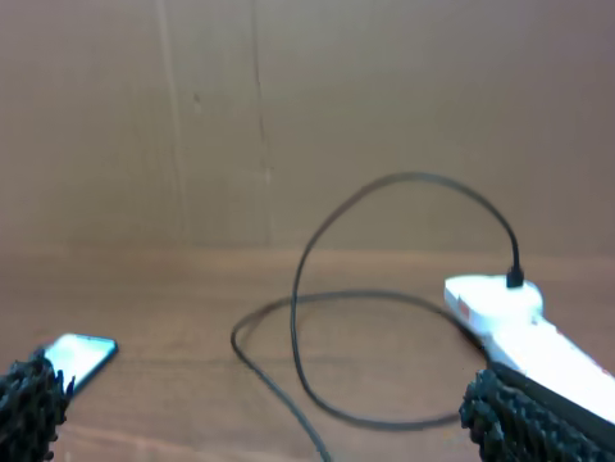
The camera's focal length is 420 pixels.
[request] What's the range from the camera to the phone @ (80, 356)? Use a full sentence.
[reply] From the lens, the phone @ (80, 356) is about 16.2 inches away.
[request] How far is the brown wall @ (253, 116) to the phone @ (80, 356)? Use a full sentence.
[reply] The distance of the brown wall @ (253, 116) from the phone @ (80, 356) is about 15.2 inches.
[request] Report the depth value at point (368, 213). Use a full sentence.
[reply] From the lens, point (368, 213) is about 24.7 inches away.
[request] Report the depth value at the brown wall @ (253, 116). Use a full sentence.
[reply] From the viewpoint of this photo, the brown wall @ (253, 116) is 23.7 inches away.
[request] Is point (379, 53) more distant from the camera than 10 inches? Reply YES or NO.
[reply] YES
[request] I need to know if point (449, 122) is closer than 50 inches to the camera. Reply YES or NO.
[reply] YES
